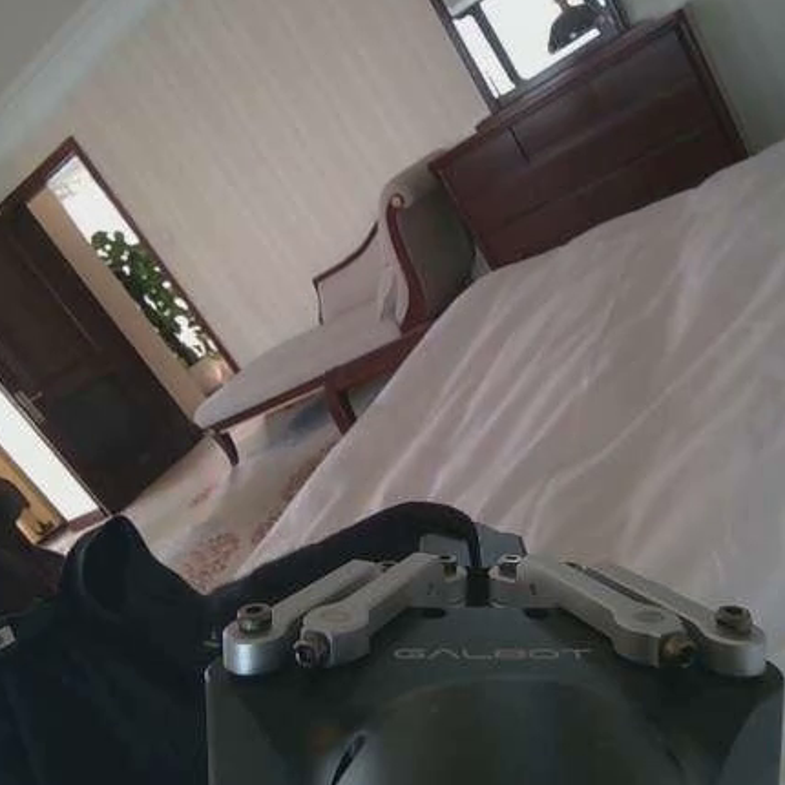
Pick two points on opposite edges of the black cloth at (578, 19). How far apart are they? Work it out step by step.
Actual size ≈ 21.1 cm
Edge pixels: (550, 38), (594, 9)
Apparent size = sqrt((594 - 550)^2 + (38 - 9)^2) = 53 px
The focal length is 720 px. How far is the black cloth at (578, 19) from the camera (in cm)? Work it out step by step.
Depth = focal length * actual size / apparent size = 720 * 21.1 / 53 = 286.6 cm
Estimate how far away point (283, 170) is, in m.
3.871
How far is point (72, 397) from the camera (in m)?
4.656
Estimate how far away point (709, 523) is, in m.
0.538
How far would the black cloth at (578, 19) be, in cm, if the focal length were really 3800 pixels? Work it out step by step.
Depth = focal length * actual size / apparent size = 3800 * 21.1 / 53 = 1512.8 cm
